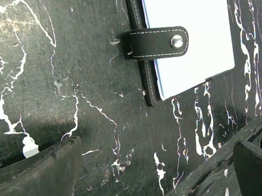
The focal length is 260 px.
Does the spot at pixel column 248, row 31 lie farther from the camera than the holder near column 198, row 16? Yes.
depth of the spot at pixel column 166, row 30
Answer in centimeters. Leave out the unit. 18.2
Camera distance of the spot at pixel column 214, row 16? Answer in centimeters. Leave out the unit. 27.0
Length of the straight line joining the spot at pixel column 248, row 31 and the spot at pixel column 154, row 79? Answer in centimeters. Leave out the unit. 22.5
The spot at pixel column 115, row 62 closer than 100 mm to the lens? No.
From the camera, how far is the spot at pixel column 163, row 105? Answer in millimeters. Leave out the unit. 226
